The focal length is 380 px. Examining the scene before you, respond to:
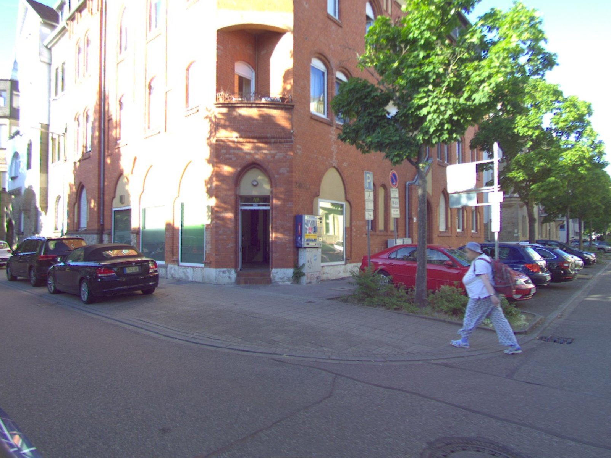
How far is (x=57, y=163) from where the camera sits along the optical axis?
22297mm

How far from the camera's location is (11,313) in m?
8.26

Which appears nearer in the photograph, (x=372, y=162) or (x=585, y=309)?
(x=585, y=309)

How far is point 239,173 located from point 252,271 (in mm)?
3205

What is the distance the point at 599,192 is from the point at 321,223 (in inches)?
957

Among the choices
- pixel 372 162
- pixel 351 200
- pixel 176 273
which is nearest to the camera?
pixel 176 273

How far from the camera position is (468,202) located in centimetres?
2436

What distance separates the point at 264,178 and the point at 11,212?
27.2 meters

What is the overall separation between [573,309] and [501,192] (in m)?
3.87

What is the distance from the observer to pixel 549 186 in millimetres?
16222

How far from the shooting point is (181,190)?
1342cm

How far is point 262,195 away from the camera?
40.6 feet

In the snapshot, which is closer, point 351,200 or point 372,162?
point 351,200

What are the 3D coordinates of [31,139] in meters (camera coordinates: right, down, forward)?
(-17.64, -5.61, 24.22)

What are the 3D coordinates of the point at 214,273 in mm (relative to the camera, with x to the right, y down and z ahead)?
(-2865, 1356, 11945)

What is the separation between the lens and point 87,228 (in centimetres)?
1832

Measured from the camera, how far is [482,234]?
26335 millimetres

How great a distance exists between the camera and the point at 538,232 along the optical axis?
43277 millimetres

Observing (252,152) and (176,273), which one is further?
(176,273)

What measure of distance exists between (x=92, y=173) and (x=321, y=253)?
40.5 feet

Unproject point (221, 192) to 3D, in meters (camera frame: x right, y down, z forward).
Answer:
(-2.68, -1.14, 12.03)

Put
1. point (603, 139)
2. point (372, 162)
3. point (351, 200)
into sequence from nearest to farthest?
point (351, 200) → point (372, 162) → point (603, 139)

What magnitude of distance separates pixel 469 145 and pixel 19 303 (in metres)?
20.3
